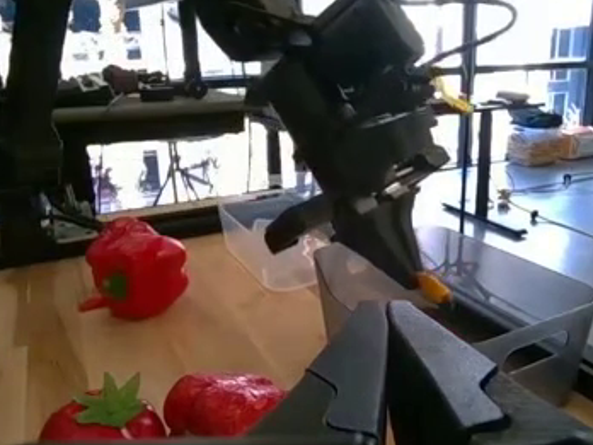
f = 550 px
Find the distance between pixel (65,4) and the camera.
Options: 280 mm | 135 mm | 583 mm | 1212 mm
583 mm
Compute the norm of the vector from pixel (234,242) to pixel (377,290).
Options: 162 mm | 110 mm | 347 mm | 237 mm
237 mm
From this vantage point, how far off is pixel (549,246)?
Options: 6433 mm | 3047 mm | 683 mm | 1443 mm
3047 mm
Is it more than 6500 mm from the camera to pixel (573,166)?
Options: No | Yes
No
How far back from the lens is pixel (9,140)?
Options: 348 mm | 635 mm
635 mm
